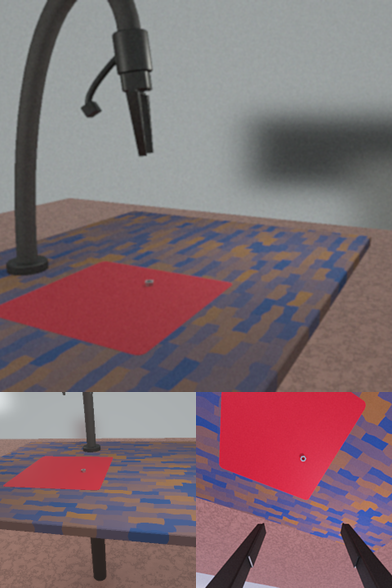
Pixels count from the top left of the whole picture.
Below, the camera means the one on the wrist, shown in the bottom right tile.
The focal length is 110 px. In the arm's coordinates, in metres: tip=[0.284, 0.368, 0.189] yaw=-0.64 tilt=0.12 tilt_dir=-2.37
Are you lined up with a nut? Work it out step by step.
Nut: at (301, 459)
Where the gripper would land: (304, 457)
Gap right in the image: about -0.008 m
Gap up in the image: about -0.002 m
Image right, in the arm's axes = (cos(yaw), sin(yaw)) = (cos(-0.64), sin(-0.64)) = (0.802, -0.597)
Image up, in the arm's axes = (-sin(yaw), cos(yaw)) = (0.597, 0.802)
Move = gap right * image right + gap up * image up = -0.008 * (0.802, -0.597) + (-0.002) * (0.597, 0.802) = (-0.008, 0.003) m
Target = tip + move = (0.284, 0.368) + (-0.008, 0.003) = (0.276, 0.371) m
Length of the move = sqrt((-0.008)^2 + 0.003^2) = 0.009 m
Lined up (within 0.02 m)? 0.009 < 0.02, so yes
